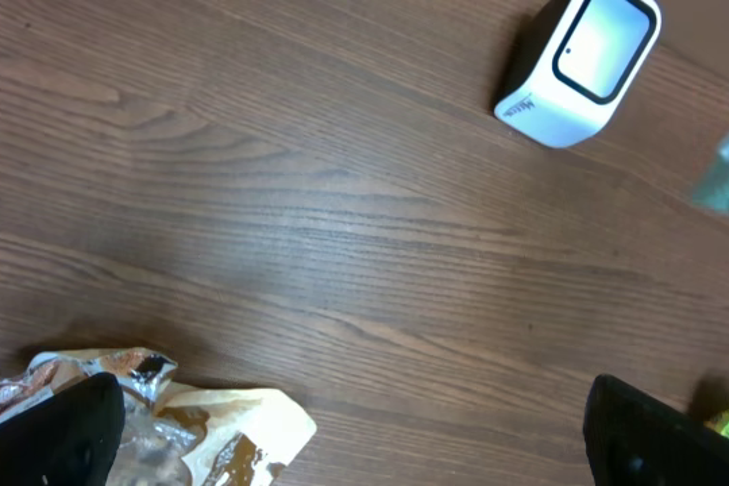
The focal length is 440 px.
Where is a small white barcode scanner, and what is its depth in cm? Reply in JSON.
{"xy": [587, 38], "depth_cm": 36.3}
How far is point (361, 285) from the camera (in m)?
0.382
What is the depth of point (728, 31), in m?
0.519
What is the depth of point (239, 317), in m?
0.352
